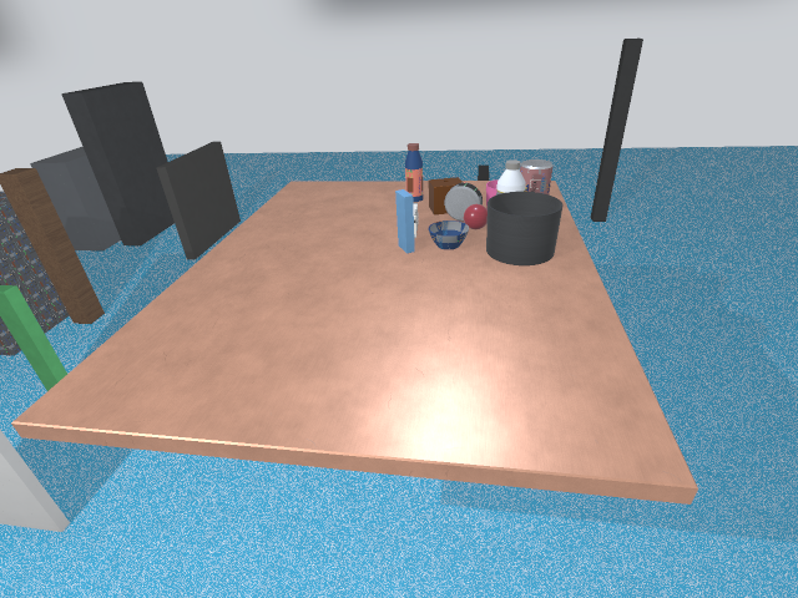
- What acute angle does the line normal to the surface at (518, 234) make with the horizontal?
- 1°
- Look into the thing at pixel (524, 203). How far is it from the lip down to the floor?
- 9.7 centimetres
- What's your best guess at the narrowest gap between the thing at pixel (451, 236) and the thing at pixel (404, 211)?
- 3.5 centimetres
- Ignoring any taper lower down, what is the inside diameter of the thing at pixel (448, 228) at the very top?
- 7.8 centimetres
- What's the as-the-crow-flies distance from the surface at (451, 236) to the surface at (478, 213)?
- 12.1 centimetres
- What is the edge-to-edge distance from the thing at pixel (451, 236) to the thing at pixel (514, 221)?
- 3.7 centimetres
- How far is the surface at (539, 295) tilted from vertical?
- 90°
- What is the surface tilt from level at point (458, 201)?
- 90°
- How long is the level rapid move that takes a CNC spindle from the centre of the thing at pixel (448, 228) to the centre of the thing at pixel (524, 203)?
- 14.8 centimetres
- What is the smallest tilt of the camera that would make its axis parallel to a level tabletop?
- 32°
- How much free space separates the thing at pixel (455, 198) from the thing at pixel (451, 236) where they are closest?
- 9.0 centimetres
